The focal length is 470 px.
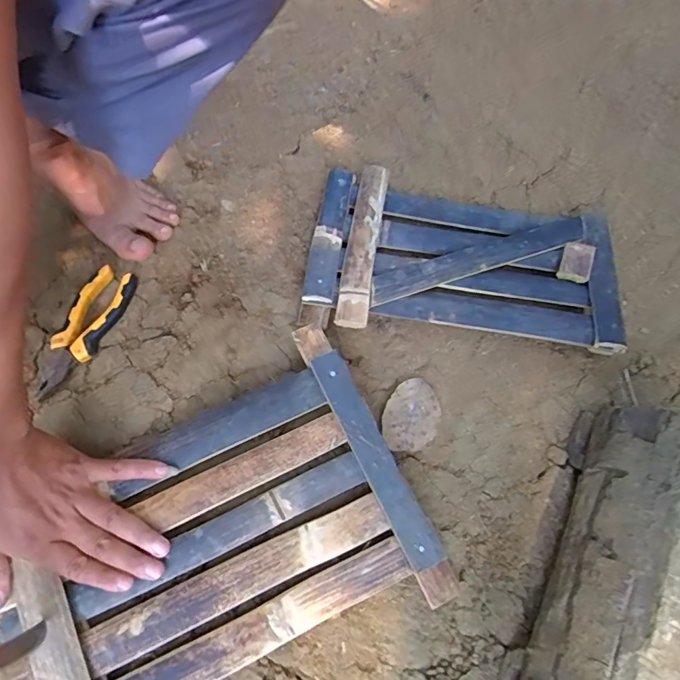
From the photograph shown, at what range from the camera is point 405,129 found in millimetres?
691

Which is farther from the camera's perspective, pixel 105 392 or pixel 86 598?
pixel 105 392

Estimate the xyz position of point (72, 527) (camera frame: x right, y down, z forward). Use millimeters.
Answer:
(-220, 154, 387)

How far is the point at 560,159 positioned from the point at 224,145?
19.21 inches

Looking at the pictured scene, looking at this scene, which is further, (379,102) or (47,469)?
(379,102)

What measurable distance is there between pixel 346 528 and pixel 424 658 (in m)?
0.13

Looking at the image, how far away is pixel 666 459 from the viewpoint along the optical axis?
15.03 inches

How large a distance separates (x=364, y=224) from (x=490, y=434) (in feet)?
0.90

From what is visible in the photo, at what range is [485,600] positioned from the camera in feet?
1.41

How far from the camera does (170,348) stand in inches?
19.55

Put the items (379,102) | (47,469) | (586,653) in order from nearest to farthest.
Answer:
1. (586,653)
2. (47,469)
3. (379,102)

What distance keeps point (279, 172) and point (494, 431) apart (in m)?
0.44

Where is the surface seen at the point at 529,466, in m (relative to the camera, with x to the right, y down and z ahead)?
(0.193, 0.129, 0.481)

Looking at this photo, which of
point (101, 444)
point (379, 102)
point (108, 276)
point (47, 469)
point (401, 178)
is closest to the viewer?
point (47, 469)

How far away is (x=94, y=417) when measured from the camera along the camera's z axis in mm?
465

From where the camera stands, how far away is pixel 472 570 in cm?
43.9

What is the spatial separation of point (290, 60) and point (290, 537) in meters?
0.68

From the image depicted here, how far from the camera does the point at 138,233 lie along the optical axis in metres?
0.55

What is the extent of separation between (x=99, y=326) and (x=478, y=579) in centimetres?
44.7

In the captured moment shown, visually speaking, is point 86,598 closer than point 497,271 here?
Yes

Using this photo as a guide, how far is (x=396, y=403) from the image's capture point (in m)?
0.49

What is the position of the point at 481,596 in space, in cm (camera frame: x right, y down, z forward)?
(12.9, 23.4, 43.0)

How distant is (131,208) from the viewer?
558 mm
